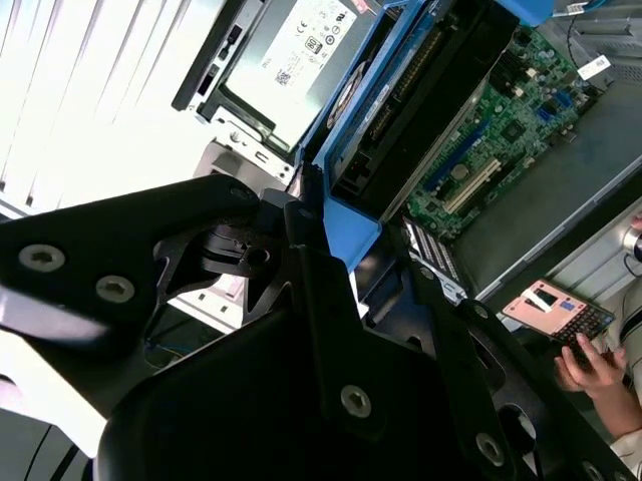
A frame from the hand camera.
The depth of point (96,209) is 7.9 centimeters.
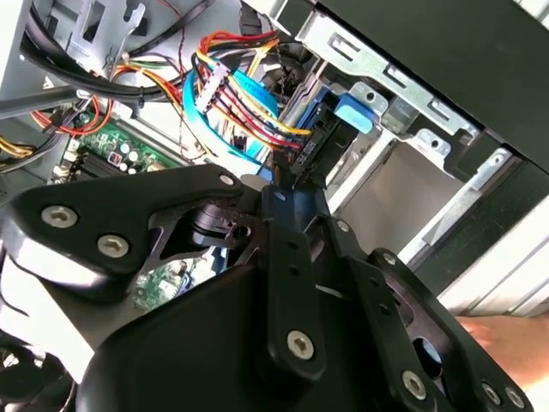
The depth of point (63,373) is 32.9 centimeters.
